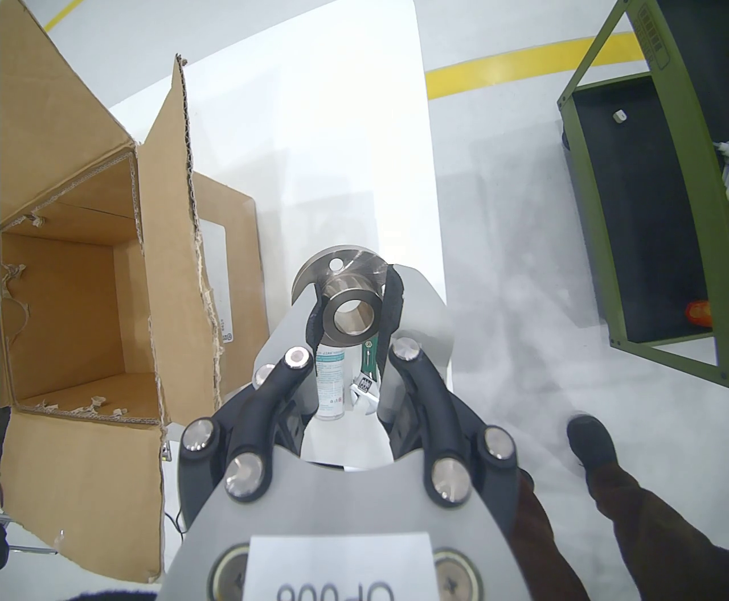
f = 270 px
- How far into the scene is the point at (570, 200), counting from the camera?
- 756 mm
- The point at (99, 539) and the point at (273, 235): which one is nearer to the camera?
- the point at (99, 539)
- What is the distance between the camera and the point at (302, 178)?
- 345 mm
